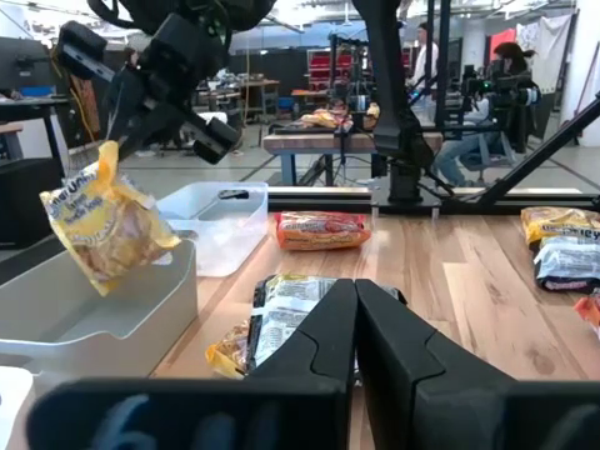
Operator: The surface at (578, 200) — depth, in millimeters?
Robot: That's 692 millimeters.
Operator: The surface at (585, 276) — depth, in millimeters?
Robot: That's 436 millimeters.
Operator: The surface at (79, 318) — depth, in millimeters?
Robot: That's 451 millimeters.
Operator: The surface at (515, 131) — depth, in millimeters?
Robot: That's 1859 millimeters.
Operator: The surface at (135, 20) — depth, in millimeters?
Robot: That's 425 millimeters.
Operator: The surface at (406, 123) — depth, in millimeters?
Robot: That's 676 millimeters.
